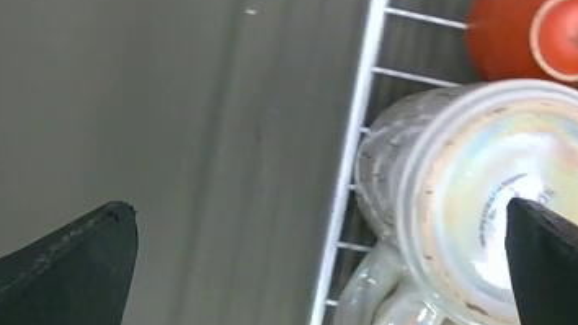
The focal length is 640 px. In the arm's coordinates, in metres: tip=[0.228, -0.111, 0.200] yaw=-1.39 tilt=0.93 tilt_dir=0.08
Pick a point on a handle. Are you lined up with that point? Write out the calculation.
Handle: pixel (387, 324)
Where the gripper would land if lowered straight down: (275, 188)
Offset right in the picture: about 0.034 m
Offset up in the picture: about -0.044 m
Picture right, in the arm's axes = (cos(yaw), sin(yaw)) = (cos(-1.39), sin(-1.39)) = (0.180, -0.984)
Picture up, in the arm's axes = (-sin(yaw), cos(yaw)) = (0.984, 0.180)
Move = offset right * picture right + offset up * picture up = 0.034 * (0.180, -0.984) + (-0.044) * (0.984, 0.180) = (-0.037, -0.041) m
Goal = tip + move = (0.228, -0.111) + (-0.037, -0.041) = (0.191, -0.152) m
Distance to move = sqrt((-0.037)^2 + (-0.041)^2) = 0.055 m
Lined up (within 0.02 m)? 0.055 >= 0.02, so no
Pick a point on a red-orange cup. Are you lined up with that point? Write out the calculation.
Red-orange cup: pixel (539, 22)
Where the gripper would land if lowered straight down: (275, 188)
Offset right in the picture: about 0.107 m
Offset up in the picture: about 0.071 m
Picture right, in the arm's axes = (cos(yaw), sin(yaw)) = (cos(-1.39), sin(-1.39)) = (0.180, -0.984)
Picture up, in the arm's axes = (-sin(yaw), cos(yaw)) = (0.984, 0.180)
Move = offset right * picture right + offset up * picture up = 0.107 * (0.180, -0.984) + 0.071 * (0.984, 0.180) = (0.089, -0.093) m
Goal = tip + move = (0.228, -0.111) + (0.089, -0.093) = (0.317, -0.204) m
Distance to move = sqrt(0.089^2 + (-0.093)^2) = 0.129 m
Lined up (within 0.02 m)? 0.129 >= 0.02, so no
